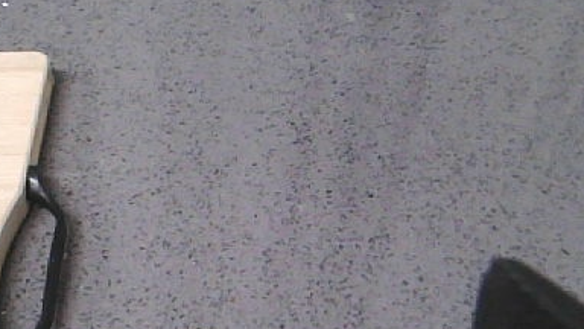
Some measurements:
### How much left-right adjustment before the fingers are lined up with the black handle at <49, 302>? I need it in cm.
7 cm left

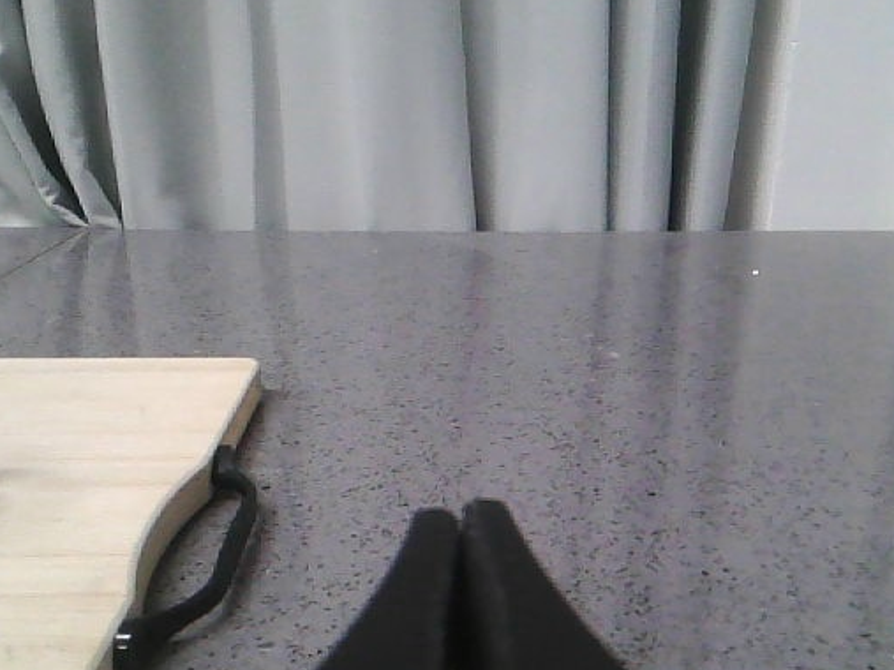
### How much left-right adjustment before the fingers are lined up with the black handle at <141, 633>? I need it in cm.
9 cm left

